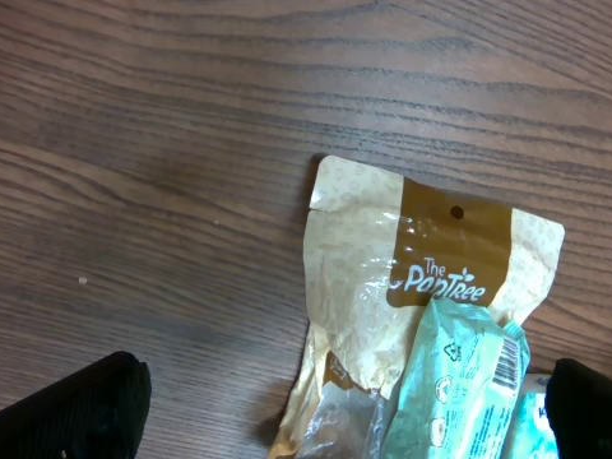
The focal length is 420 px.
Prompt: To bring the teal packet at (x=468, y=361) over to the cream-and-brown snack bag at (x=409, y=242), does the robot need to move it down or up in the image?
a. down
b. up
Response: b

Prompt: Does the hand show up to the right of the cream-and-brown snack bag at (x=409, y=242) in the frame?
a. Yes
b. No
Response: b

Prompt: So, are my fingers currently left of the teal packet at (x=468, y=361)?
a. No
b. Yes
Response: b

